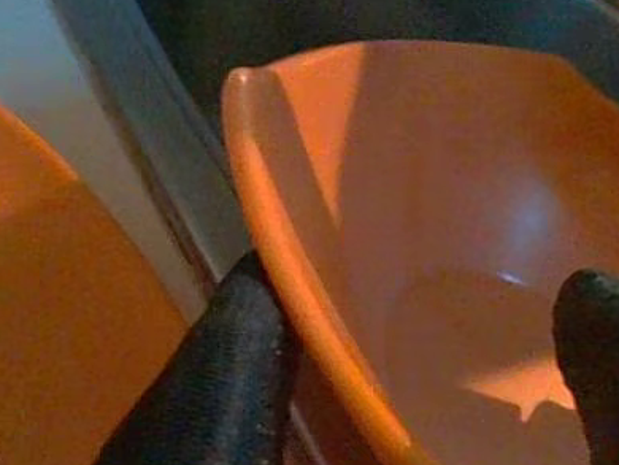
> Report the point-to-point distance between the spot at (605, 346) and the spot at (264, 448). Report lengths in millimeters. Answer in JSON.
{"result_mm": 47}
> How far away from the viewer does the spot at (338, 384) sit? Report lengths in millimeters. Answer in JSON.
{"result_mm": 77}
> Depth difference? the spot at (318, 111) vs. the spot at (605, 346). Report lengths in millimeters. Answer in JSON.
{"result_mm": 65}
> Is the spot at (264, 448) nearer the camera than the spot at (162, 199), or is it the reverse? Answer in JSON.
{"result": "spot at (264, 448)"}
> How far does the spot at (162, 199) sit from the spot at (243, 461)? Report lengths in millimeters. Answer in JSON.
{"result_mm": 132}
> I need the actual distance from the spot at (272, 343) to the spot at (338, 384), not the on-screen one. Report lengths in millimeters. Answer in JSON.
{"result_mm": 10}
